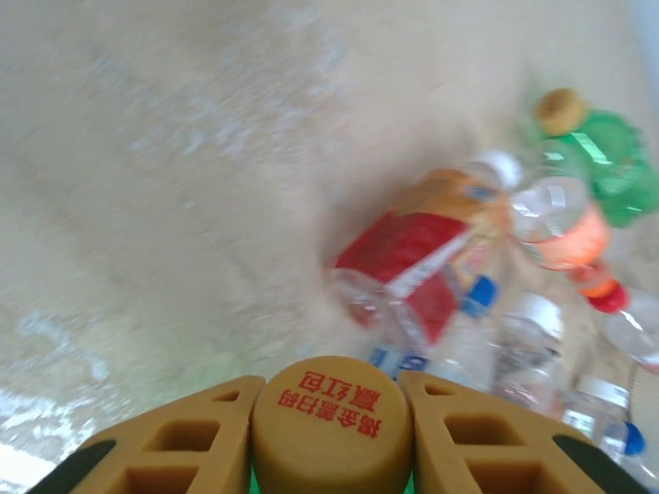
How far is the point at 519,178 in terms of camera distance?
263 mm

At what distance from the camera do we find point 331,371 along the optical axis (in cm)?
8.1

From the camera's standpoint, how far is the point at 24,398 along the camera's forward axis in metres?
0.149

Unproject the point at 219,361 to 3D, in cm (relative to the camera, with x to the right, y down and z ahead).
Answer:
(-5.0, 5.6, 19.2)

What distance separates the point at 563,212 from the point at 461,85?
0.109m

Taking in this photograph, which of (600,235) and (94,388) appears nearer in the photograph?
(94,388)

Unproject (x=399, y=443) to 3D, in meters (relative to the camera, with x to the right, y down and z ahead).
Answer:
(0.013, 0.034, 0.069)

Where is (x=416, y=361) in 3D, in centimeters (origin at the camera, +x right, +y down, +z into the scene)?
(4.9, 6.3, 21.6)

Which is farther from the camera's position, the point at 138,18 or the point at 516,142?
the point at 516,142

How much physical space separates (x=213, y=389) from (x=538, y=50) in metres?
0.361

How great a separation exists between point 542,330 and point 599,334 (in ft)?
0.732

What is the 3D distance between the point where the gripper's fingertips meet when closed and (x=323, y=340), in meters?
0.133

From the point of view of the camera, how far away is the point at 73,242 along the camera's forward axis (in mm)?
154

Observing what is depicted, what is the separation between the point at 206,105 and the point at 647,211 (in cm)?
37.8

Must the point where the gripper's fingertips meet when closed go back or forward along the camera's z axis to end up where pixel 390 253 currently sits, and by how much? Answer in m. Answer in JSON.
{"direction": "forward", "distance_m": 0.093}

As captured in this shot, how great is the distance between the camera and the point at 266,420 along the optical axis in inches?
2.81

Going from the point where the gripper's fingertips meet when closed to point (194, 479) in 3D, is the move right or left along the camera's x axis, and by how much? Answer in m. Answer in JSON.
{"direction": "left", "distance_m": 0.019}

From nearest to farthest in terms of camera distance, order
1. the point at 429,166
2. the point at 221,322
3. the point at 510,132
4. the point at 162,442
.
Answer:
the point at 162,442, the point at 221,322, the point at 429,166, the point at 510,132

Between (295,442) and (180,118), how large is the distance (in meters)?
0.148

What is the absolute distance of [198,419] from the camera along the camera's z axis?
71 millimetres

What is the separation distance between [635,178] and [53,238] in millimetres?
381

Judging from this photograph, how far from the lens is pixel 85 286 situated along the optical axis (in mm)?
157

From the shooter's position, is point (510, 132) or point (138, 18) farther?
point (510, 132)

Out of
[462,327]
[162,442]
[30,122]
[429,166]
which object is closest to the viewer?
[162,442]

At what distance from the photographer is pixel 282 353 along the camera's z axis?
0.211 metres

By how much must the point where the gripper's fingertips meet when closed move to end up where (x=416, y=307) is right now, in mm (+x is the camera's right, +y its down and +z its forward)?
(40, -6, 86)

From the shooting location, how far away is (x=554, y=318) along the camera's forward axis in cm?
28.0
